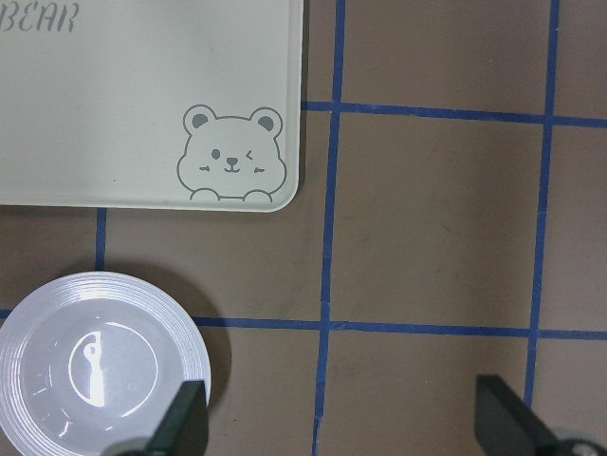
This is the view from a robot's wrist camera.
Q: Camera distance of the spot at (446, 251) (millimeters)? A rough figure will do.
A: approximately 489 mm
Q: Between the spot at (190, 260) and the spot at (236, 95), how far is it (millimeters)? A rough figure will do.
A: approximately 185 mm
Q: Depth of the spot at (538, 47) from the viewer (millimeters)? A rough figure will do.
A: approximately 483 mm
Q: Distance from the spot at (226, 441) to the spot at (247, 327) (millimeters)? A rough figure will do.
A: approximately 131 mm
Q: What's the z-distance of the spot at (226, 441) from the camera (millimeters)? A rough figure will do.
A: approximately 488 mm
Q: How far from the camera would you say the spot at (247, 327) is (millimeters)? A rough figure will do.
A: approximately 483 mm
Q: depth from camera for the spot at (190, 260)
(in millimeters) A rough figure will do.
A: approximately 477 mm
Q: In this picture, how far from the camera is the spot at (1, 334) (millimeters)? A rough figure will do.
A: approximately 436 mm
